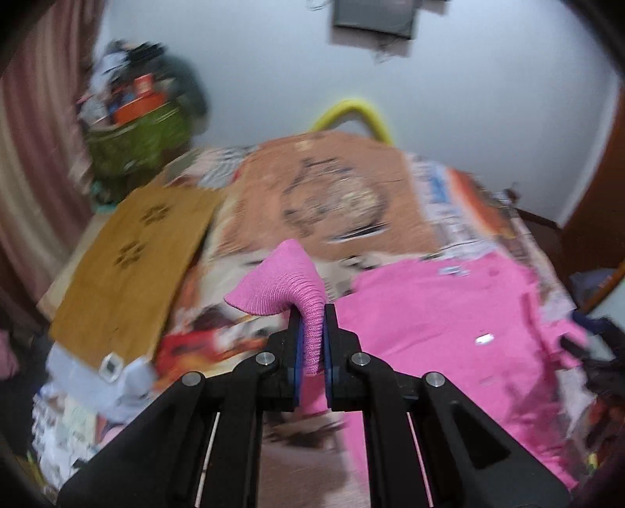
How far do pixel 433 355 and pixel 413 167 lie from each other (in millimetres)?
491

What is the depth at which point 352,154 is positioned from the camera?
0.564 m

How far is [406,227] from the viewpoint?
0.440 m

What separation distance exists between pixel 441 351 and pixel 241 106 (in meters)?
1.444

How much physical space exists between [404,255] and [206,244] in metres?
0.394

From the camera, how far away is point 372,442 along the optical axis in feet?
0.141

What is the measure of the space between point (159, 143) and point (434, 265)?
4.306 feet

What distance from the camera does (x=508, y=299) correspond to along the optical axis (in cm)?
28.5

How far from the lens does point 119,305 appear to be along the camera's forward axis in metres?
0.341

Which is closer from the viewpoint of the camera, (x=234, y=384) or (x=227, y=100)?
(x=234, y=384)

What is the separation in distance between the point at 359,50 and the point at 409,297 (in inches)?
47.86

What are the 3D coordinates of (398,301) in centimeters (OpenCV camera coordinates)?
(11.6, 6.8, 30.9)

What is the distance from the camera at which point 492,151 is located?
3.741 ft

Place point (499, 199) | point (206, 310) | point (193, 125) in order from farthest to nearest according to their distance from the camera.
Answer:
point (193, 125)
point (499, 199)
point (206, 310)

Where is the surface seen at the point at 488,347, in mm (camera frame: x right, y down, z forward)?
(223, 121, 228)

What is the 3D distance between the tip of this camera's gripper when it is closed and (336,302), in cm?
19.5

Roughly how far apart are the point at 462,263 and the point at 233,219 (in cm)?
43.3

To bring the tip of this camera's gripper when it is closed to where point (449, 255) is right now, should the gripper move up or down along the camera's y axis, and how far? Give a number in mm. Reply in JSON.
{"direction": "up", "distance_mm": 29}

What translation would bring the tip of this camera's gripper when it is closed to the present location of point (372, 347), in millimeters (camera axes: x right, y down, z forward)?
(68, 76, 127)

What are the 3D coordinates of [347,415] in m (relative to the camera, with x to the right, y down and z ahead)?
(0.035, 0.166, 0.203)

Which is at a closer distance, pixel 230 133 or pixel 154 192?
pixel 154 192

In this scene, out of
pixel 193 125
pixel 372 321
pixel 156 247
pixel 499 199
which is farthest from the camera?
pixel 193 125

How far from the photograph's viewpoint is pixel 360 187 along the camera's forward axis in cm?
50.2

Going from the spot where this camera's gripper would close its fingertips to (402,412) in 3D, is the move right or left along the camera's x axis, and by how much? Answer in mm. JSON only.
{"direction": "right", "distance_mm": 23}

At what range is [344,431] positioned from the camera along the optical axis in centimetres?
19.2

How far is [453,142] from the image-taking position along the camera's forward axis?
1170 millimetres

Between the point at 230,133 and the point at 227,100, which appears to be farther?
the point at 230,133
